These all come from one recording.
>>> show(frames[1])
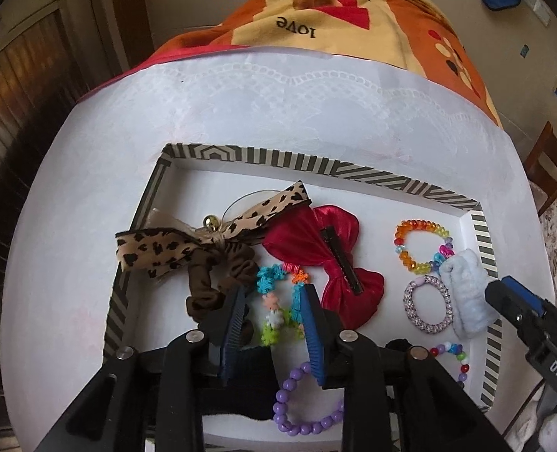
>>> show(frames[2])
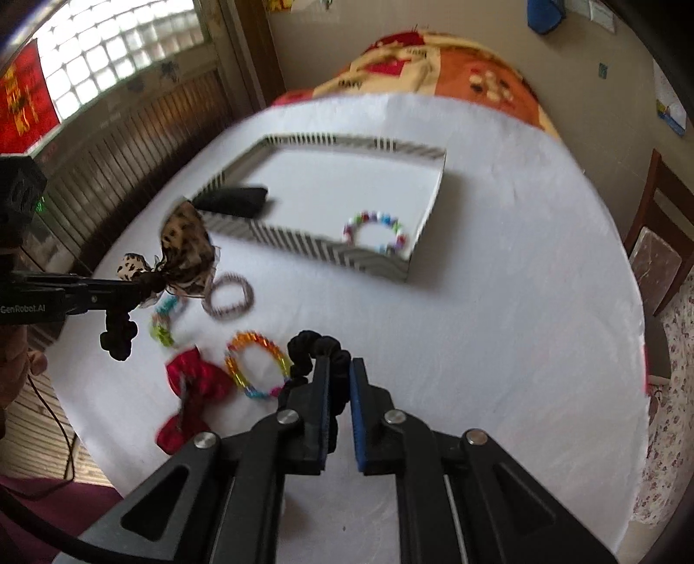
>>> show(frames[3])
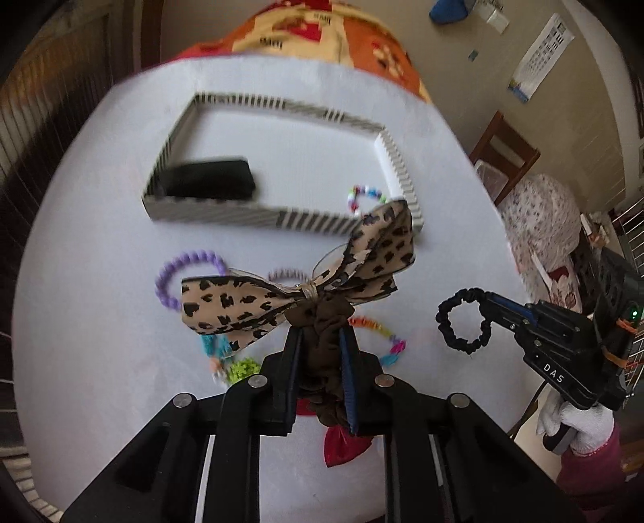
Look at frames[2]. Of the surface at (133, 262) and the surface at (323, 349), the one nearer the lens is the surface at (323, 349).
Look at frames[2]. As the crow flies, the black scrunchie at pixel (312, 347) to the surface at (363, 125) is 16.5 inches.
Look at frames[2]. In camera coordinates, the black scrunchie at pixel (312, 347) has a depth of 5.1 inches.
